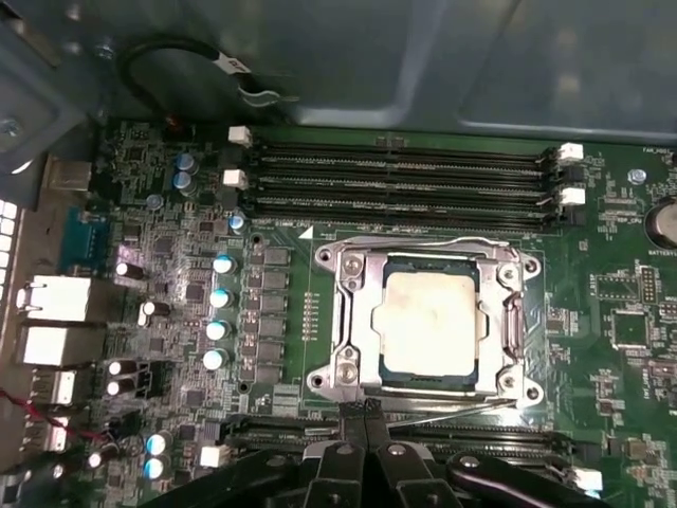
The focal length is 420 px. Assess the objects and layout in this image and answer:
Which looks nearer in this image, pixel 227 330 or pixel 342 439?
pixel 342 439

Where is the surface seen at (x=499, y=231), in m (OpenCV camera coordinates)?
(0.076, -0.013, 0.194)

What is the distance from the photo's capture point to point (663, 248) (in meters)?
0.193

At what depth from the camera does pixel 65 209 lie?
181mm

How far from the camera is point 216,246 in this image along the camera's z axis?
19.3cm

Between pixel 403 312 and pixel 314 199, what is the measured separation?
2.59 inches

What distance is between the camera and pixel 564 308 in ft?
0.619

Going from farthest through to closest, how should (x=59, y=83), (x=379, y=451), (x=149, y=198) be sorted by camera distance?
(x=149, y=198) > (x=59, y=83) > (x=379, y=451)

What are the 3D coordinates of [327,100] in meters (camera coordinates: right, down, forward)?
(-0.004, -0.071, 0.189)

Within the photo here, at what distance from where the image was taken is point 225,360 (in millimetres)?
183

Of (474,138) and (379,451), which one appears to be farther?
(474,138)

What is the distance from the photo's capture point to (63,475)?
169 mm

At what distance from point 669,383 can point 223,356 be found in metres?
0.196

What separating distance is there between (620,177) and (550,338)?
86mm

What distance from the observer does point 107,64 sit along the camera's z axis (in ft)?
0.511

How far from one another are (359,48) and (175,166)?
103mm

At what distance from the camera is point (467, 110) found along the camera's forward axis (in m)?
0.185

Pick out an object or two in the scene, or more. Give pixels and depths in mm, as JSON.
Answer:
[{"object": "cpu", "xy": [428, 319], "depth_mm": 180}]
